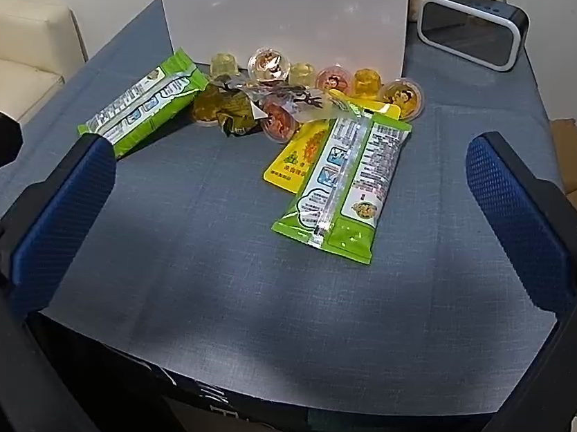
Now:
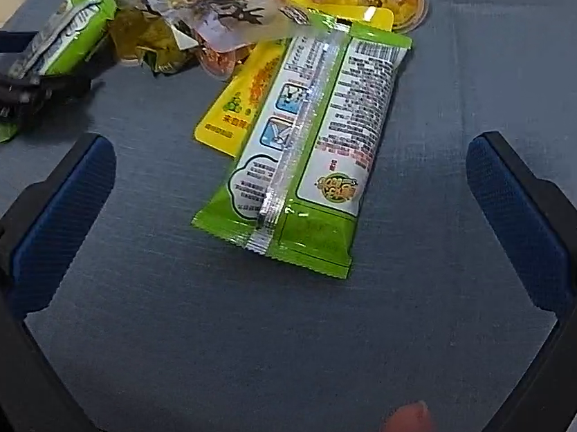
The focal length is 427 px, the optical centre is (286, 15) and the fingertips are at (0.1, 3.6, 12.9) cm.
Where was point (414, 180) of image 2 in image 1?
[409, 212]
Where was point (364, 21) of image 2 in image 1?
[382, 112]
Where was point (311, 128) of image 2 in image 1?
[349, 174]
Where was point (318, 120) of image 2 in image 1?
[354, 170]
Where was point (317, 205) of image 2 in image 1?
[353, 220]
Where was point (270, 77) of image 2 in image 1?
[320, 143]
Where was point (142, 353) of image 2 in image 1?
[228, 317]
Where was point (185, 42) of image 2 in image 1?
[258, 114]
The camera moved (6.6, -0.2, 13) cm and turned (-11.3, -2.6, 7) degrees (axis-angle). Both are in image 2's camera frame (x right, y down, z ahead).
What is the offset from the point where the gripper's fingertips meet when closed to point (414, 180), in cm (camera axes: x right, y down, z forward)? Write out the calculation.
In image 1: (409, 212)
Lens distortion: too large to triangulate
Depth by eye ≈ 20.4 cm
Right of the camera ≈ 6.7 cm
Down from the camera ≈ 8.6 cm
Offset = (right, down, depth) - fingertips = (6.7, 8.6, 20.4) - (0.1, 3.6, 12.9) = (6.6, 5.0, 7.5) cm
If I closed now, would that point be between the fingertips? no
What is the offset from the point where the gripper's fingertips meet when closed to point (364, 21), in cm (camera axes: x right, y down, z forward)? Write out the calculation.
In image 1: (382, 112)
Lens distortion: too large to triangulate
Depth by eye ≈ 27.4 cm
Right of the camera = (x - centre x) · depth / focal length = (364 - 286) · 27.4 / 427 = 5.0 cm
Down from the camera = (y - centre y) · depth / focal length = (21 - 15) · 27.4 / 427 = 0.4 cm
Offset = (right, down, depth) - fingertips = (5.0, 0.4, 27.4) - (0.1, 3.6, 12.9) = (4.9, -3.2, 14.5) cm
If I closed now, would that point be between the fingertips? no
